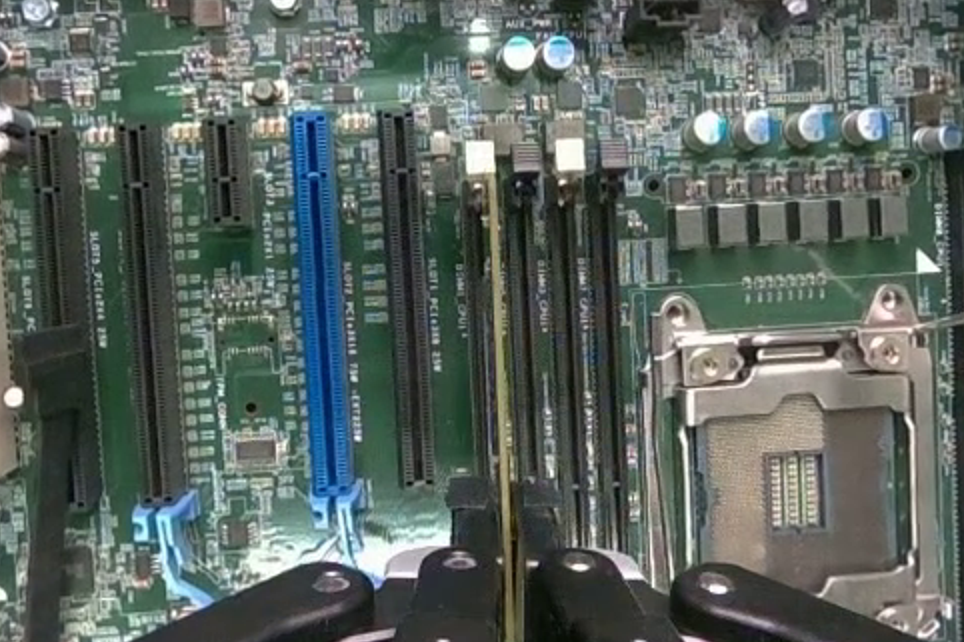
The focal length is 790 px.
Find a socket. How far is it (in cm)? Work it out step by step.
Location: (795, 461)
Endpoints: (690, 468), (938, 457)
Apparent size = √((938 - 690)² + (468 - 457)²) = 248 px
Actual size ≈ 6.6 cm
Depth = focal length · actual size / apparent size = 790 · 6.6 / 248 = 21.0 cm
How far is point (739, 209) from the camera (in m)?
0.19
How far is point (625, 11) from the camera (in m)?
0.20
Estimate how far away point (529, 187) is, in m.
0.18
